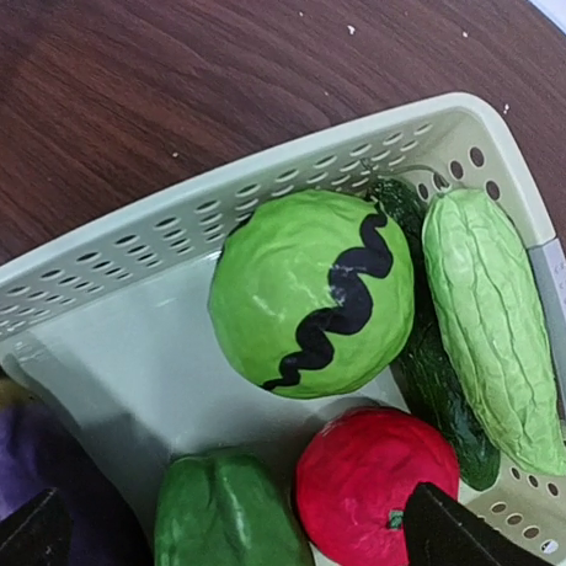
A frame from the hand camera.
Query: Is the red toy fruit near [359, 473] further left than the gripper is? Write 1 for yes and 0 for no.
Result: 0
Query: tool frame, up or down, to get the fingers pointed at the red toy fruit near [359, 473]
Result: down
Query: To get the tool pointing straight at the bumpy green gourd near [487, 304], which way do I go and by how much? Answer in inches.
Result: 3.4 inches to the right, 1.3 inches up
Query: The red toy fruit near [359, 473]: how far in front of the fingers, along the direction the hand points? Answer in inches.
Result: 1.5 inches
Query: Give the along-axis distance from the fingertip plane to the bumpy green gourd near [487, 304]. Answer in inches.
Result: 2.0 inches
